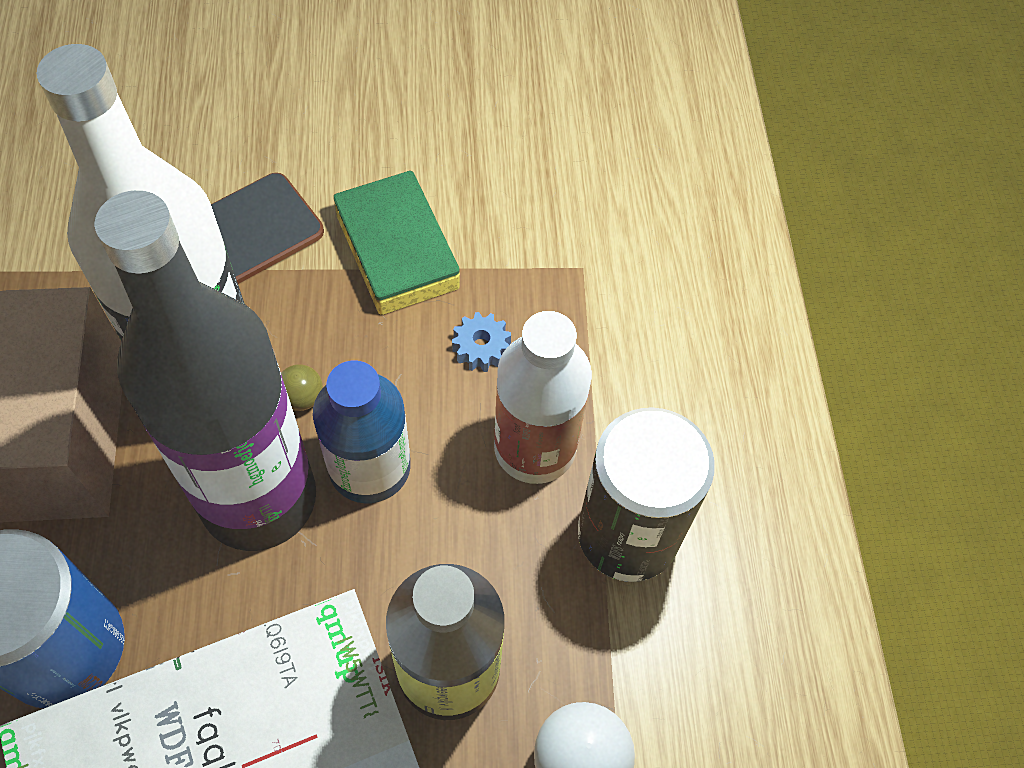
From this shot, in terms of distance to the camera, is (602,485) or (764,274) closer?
(602,485)

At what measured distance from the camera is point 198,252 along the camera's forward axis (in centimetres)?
58.3

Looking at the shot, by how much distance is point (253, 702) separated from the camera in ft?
2.056

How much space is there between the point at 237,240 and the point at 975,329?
1.269 m

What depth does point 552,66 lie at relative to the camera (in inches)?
35.51

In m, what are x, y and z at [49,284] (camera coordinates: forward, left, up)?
(0.788, 0.330, 0.071)

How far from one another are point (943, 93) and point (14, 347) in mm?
1691

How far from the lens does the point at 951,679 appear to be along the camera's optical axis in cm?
143.8

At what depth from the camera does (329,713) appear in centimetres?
62.5

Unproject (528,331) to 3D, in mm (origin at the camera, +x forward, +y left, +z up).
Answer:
(611, -9, 29)

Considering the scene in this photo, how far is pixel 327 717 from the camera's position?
2.048 feet

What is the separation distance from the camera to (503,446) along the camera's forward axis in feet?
2.308

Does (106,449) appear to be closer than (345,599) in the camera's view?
No

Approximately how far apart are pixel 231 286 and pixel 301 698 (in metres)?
0.240

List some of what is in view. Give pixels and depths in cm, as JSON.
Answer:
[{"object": "can", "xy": [52, 624], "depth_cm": 56.7}]

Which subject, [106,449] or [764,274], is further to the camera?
[764,274]

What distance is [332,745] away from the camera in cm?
61.7

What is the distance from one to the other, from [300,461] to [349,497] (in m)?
0.068
